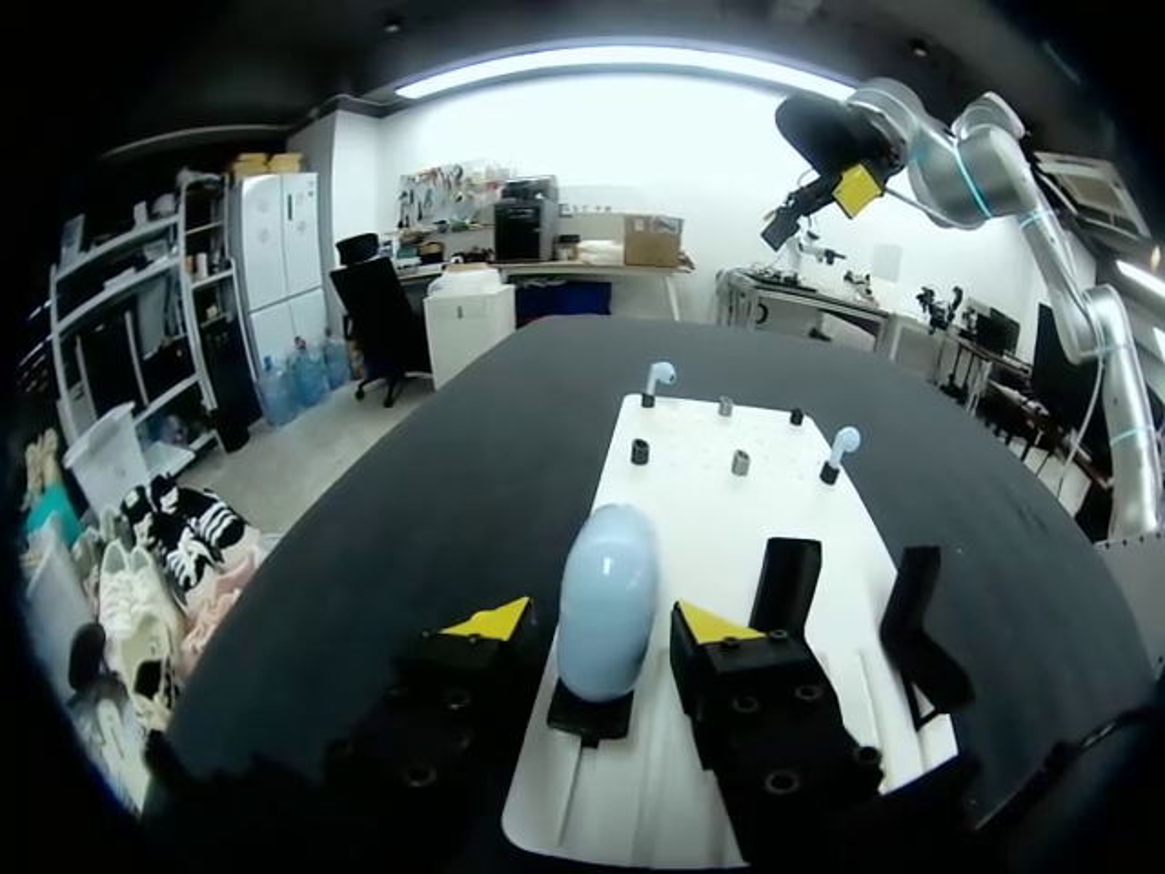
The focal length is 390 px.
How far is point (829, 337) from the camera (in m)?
2.56
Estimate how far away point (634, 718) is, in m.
0.10
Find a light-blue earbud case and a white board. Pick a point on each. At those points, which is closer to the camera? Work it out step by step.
Light-blue earbud case: at (605, 603), depth ~ 8.1 cm
White board: at (729, 512), depth ~ 18.9 cm
Compare the depths: 8.1 < 18.9
Closer to the camera: light-blue earbud case
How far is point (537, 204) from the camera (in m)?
2.11
